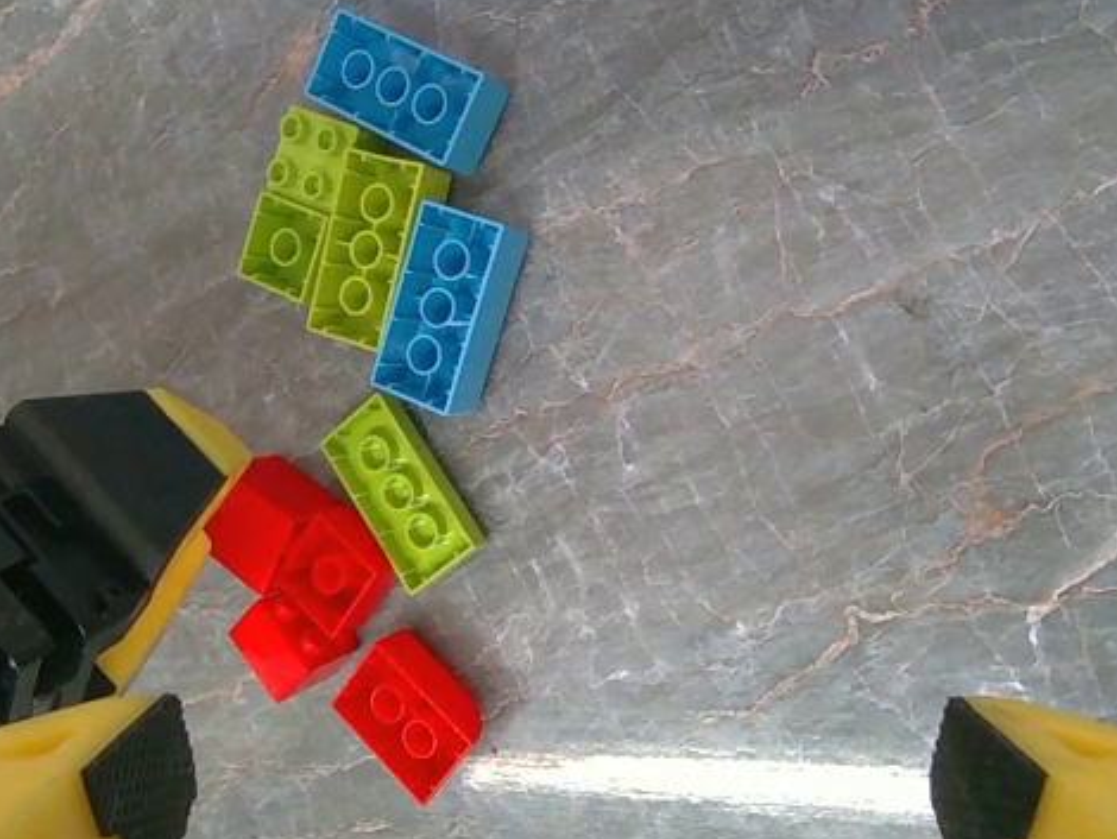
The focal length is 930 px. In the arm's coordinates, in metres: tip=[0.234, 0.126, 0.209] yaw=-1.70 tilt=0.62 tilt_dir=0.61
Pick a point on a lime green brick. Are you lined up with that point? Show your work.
Lime green brick: at (286, 241)
Going straight down, the gripper lands at: (852, 503)
Offset right in the image ~ -0.191 m
Offset up in the image ~ 0.086 m
Image right, in the arm's axes = (cos(yaw), sin(yaw)) = (cos(-1.70), sin(-1.70)) = (-0.129, -0.992)
Image up, in the arm's axes = (-sin(yaw), cos(yaw)) = (0.992, -0.129)
Move = offset right * image right + offset up * image up = -0.191 * (-0.129, -0.992) + 0.086 * (0.992, -0.129) = (0.110, 0.178) m
New position = tip + move = (0.234, 0.126) + (0.110, 0.178) = (0.344, 0.304) m
Distance to move = sqrt(0.110**2 + 0.178**2) = 0.209 m
Lined up (within 0.02 m)? 0.209 >= 0.02, so no
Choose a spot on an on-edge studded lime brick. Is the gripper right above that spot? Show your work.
On-edge studded lime brick: at (395, 481)
Going straight down, the gripper lands at: (852, 503)
Offset right in the image ~ -0.152 m
Offset up in the image ~ 0.001 m
Image right, in the arm's axes = (cos(yaw), sin(yaw)) = (cos(-1.70), sin(-1.70)) = (-0.129, -0.992)
Image up, in the arm's axes = (-sin(yaw), cos(yaw)) = (0.992, -0.129)
Move = offset right * image right + offset up * image up = -0.152 * (-0.129, -0.992) + 0.001 * (0.992, -0.129) = (0.021, 0.151) m
New position = tip + move = (0.234, 0.126) + (0.021, 0.151) = (0.255, 0.277) m
Distance to move = sqrt(0.021**2 + 0.151**2) = 0.152 m
Lined up (within 0.02 m)? 0.152 >= 0.02, so no
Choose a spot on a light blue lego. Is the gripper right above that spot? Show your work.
Light blue lego: at (464, 260)
Going straight down, the gripper lands at: (852, 503)
Offset right in the image ~ -0.122 m
Offset up in the image ~ 0.076 m
Image right, in the arm's axes = (cos(yaw), sin(yaw)) = (cos(-1.70), sin(-1.70)) = (-0.129, -0.992)
Image up, in the arm's axes = (-sin(yaw), cos(yaw)) = (0.992, -0.129)
Move = offset right * image right + offset up * image up = -0.122 * (-0.129, -0.992) + 0.076 * (0.992, -0.129) = (0.091, 0.111) m
New position = tip + move = (0.234, 0.126) + (0.091, 0.111) = (0.325, 0.237) m
Distance to move = sqrt(0.091**2 + 0.111**2) = 0.144 m
Lined up (within 0.02 m)? 0.144 >= 0.02, so no
